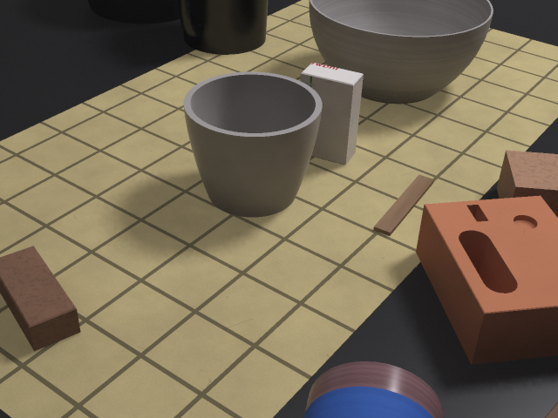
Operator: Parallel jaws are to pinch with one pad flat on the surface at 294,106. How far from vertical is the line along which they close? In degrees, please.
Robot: 83
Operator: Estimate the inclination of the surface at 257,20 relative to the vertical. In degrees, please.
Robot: 2
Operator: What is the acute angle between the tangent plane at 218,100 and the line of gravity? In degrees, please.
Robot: 7
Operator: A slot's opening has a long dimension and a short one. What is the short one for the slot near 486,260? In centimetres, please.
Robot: 1.9
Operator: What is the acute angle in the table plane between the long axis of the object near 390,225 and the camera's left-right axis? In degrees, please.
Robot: 59
